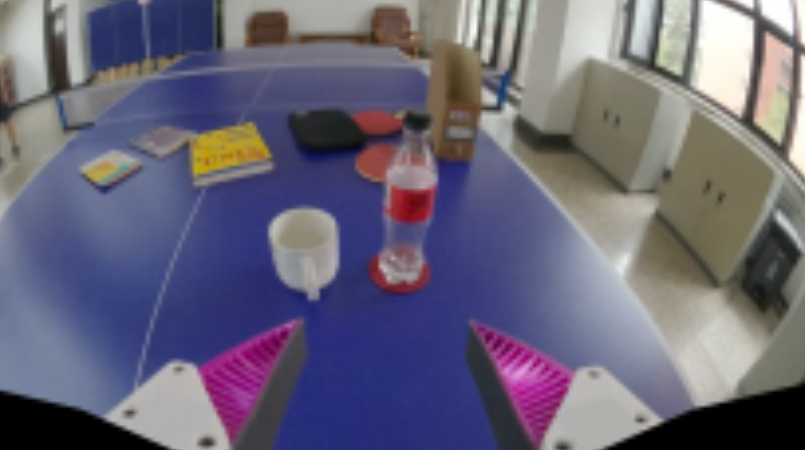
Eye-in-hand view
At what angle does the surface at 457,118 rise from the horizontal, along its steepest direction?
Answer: roughly 88°
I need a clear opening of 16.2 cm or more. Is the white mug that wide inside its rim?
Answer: no
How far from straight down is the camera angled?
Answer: roughly 53°
